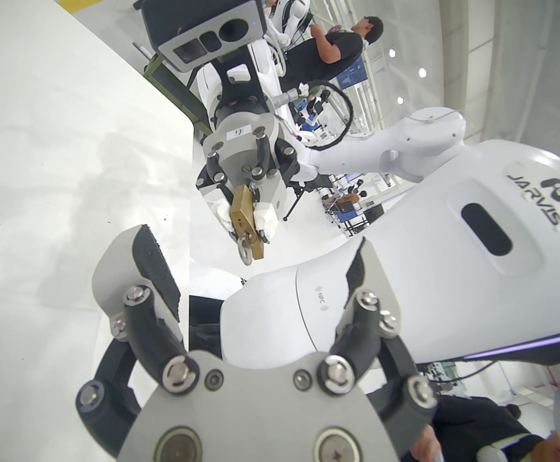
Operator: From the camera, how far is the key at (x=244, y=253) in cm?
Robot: 14.2 cm
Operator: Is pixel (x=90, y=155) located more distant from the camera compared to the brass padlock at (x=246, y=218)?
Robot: yes
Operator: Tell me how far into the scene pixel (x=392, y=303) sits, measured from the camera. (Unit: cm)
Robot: 8.7 cm
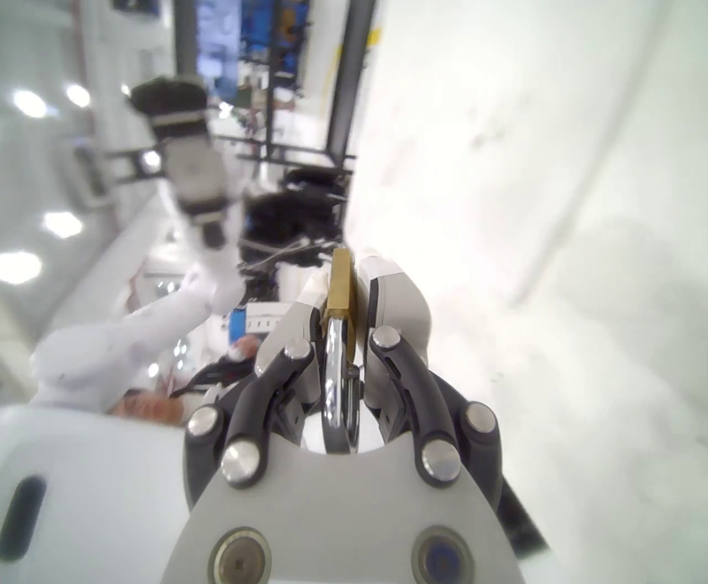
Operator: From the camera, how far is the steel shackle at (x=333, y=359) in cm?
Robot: 8.8 cm
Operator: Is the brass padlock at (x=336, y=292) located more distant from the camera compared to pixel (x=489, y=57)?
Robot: no
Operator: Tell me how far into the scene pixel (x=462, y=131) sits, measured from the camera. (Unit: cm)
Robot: 26.4 cm
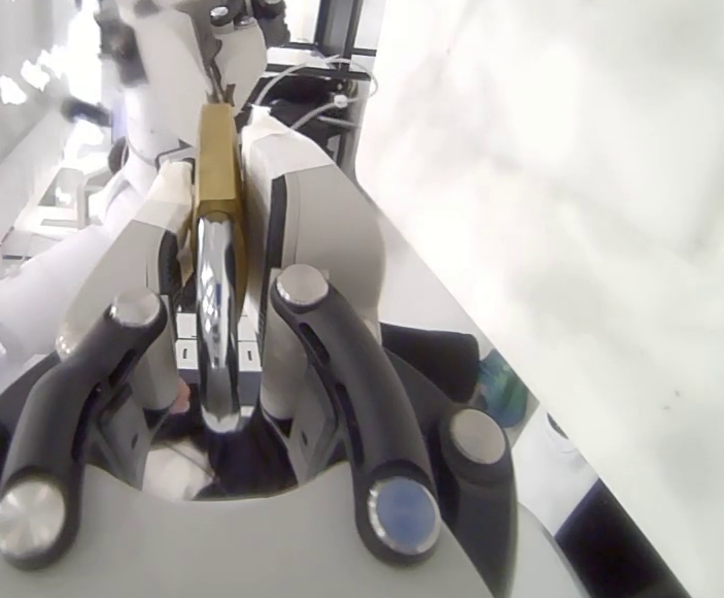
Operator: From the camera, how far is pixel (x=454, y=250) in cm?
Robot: 44.0 cm
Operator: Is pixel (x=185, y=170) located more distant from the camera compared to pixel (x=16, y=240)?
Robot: no
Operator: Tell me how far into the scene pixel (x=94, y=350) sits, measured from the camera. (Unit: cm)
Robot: 7.2 cm
